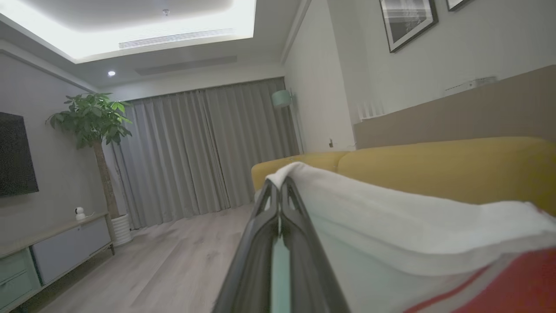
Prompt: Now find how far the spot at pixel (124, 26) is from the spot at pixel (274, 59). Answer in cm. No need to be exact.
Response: Around 206 cm.

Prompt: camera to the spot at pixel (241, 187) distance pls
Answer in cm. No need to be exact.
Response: Around 355 cm.

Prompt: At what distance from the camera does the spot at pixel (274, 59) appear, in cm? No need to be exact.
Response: Around 348 cm.

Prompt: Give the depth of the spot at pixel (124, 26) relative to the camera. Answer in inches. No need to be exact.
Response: Around 89 in.

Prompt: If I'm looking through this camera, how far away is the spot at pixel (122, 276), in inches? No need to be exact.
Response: Around 69 in.

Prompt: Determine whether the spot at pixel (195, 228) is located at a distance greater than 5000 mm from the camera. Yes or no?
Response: No.

